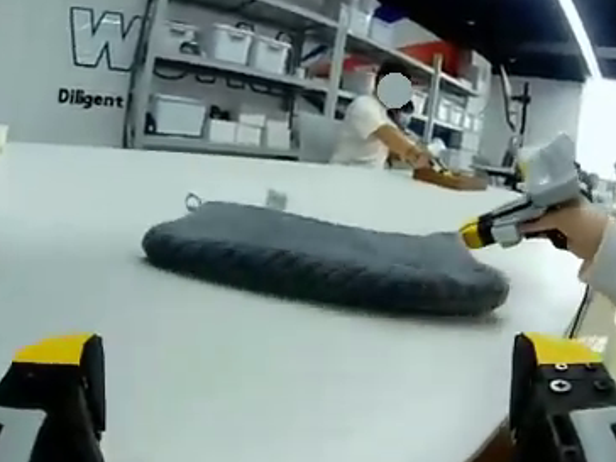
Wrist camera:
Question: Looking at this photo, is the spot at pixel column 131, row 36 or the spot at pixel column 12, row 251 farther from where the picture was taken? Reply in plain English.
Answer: Comparing the spot at pixel column 131, row 36 with the spot at pixel column 12, row 251, the object at greater depth is the spot at pixel column 131, row 36.

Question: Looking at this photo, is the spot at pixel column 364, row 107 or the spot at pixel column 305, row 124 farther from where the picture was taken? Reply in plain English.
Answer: Comparing the spot at pixel column 364, row 107 with the spot at pixel column 305, row 124, the object at greater depth is the spot at pixel column 305, row 124.

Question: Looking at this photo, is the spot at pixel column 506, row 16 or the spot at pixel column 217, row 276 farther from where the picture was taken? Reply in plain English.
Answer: Comparing the spot at pixel column 506, row 16 with the spot at pixel column 217, row 276, the object at greater depth is the spot at pixel column 506, row 16.

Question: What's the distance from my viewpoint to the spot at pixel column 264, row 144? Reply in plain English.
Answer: The spot at pixel column 264, row 144 sits 2.78 m from the camera.

